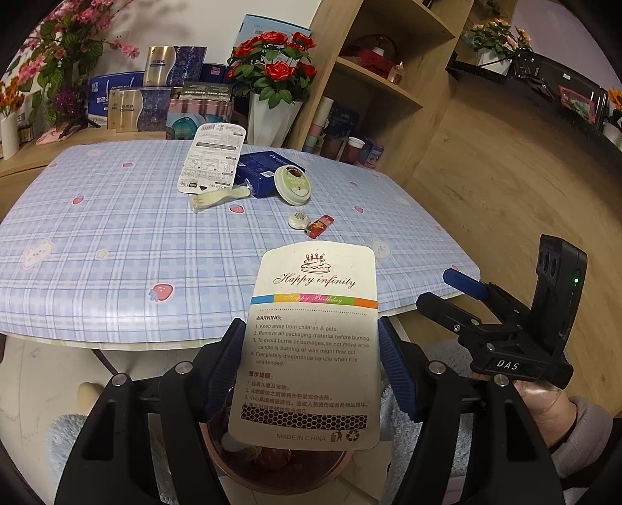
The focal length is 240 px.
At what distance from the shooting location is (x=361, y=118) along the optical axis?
1.029 metres

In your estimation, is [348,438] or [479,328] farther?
[479,328]

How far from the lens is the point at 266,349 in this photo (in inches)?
3.96

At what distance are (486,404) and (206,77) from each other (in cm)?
102.4

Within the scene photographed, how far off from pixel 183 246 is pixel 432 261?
50.7 cm

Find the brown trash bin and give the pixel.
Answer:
[237, 469]

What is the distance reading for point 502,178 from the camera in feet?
1.919

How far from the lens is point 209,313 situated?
0.816 feet

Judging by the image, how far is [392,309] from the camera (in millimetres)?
372

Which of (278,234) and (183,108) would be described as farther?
(183,108)

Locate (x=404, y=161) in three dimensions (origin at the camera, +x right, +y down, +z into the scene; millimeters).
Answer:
(396, -405, 888)

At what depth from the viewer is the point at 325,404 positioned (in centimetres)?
8.4

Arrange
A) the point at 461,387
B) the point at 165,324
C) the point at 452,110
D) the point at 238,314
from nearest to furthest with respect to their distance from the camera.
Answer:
the point at 461,387
the point at 165,324
the point at 238,314
the point at 452,110

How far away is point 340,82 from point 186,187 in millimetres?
900

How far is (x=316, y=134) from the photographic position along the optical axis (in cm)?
75.6

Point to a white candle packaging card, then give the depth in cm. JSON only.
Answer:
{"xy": [315, 342], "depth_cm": 10.1}

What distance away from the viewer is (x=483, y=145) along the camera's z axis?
2.058 ft

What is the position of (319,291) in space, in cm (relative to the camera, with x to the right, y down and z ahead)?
(0.5, 1.6, 11.6)

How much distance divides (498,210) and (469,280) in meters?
0.634
